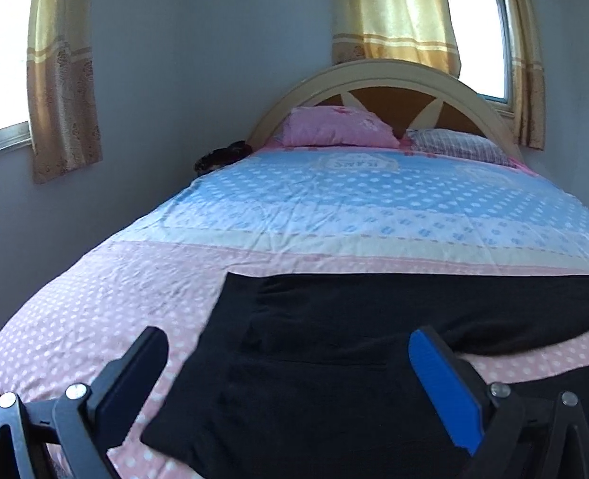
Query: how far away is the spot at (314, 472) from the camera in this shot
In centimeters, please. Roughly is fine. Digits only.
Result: 17
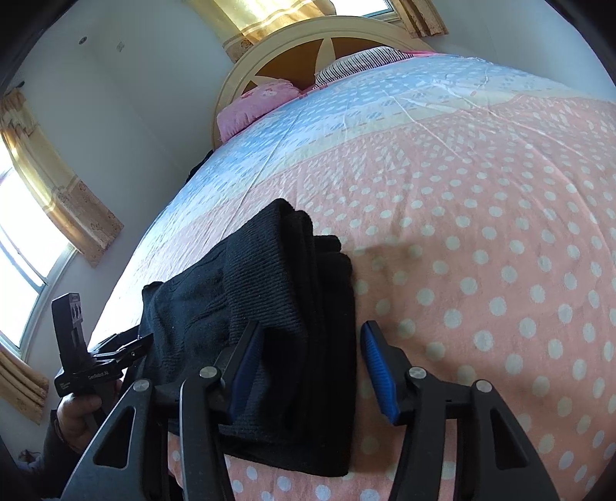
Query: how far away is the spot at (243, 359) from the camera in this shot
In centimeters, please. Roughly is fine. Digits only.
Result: 8
